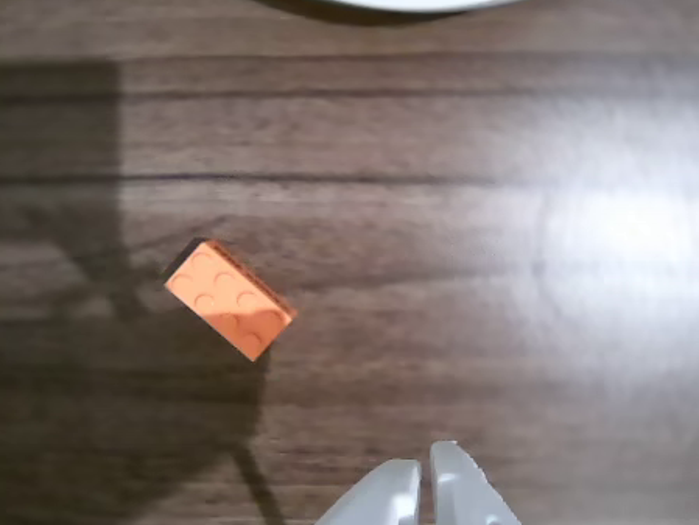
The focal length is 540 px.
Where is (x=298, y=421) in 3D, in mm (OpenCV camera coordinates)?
(-16, 50, 171)

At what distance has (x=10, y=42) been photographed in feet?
0.581

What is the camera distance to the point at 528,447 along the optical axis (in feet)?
0.552

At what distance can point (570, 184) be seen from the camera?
16.9cm

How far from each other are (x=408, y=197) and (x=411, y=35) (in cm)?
5.1

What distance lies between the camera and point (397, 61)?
0.171 metres

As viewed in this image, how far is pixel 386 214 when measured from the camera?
17.1 centimetres

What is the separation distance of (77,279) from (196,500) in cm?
8.0

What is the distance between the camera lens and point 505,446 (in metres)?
0.168

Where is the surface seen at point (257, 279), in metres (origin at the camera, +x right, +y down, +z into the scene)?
(-0.029, 0.005, 0.169)

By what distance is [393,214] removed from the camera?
0.560 feet

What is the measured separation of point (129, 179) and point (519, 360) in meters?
0.136

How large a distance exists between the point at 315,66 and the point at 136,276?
0.288ft

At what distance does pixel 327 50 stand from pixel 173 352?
108 mm

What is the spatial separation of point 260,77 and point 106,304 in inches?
3.44

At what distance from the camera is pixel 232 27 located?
17.4 centimetres

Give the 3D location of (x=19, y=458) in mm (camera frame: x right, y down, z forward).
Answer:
(-105, 63, 175)

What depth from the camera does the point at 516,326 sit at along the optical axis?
169 mm
